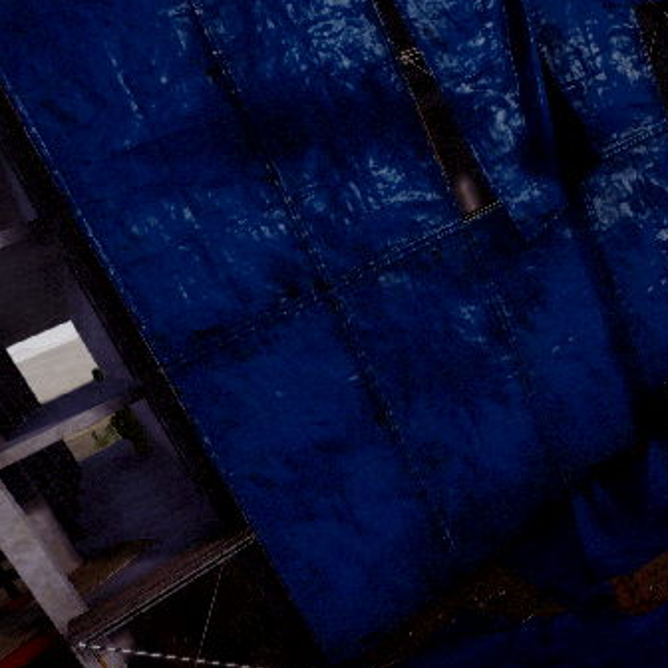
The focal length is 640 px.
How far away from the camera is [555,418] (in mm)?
16664

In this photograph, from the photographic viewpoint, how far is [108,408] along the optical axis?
14.8 metres

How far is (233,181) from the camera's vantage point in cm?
1400

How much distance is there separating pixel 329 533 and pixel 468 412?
4.60 metres

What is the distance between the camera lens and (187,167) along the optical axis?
44.9 feet

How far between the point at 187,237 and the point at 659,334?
1358 centimetres

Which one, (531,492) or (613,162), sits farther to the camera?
(613,162)

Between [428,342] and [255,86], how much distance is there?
668cm

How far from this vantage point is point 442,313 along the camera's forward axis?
614 inches

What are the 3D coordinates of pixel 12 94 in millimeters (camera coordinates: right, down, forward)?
(-5576, -4128, 12722)

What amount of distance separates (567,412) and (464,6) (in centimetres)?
1044

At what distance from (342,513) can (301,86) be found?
9.46 meters

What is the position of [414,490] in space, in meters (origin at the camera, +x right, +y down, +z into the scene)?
(2.01, 3.85, 15.03)

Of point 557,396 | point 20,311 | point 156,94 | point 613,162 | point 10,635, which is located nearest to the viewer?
point 156,94

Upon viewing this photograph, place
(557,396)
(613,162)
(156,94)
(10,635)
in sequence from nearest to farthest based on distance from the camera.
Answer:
1. (156,94)
2. (10,635)
3. (557,396)
4. (613,162)

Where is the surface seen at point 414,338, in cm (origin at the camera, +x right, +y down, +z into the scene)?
(202, 19, 1527)

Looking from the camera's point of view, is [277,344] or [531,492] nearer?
[277,344]

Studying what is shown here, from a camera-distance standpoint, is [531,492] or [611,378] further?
[611,378]

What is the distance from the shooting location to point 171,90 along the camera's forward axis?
1370 centimetres

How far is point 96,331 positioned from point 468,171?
45.7 feet

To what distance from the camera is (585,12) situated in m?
17.7

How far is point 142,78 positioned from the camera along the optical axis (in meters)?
13.5

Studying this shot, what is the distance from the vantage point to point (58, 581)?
1389 cm
